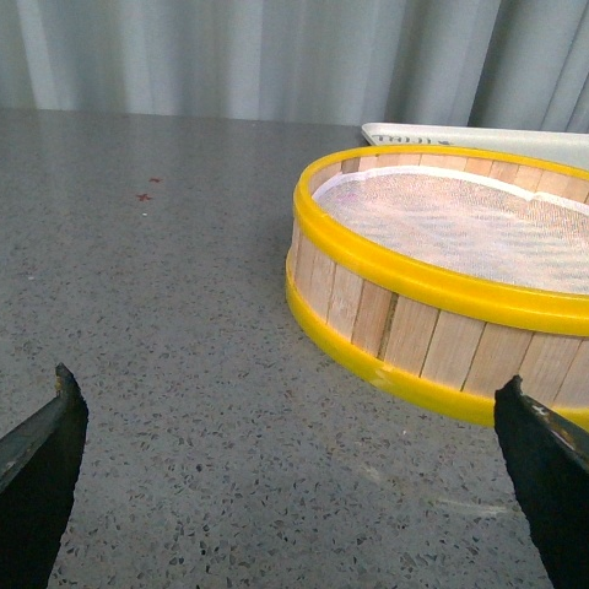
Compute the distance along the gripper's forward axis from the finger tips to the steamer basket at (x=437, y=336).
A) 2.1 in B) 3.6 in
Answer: B
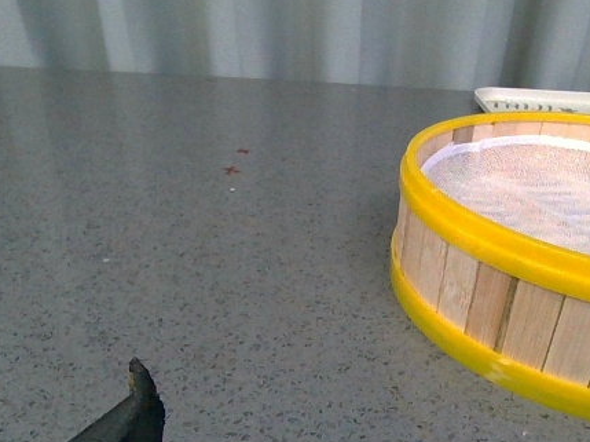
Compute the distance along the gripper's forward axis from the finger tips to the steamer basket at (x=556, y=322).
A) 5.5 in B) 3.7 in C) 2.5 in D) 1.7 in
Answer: B
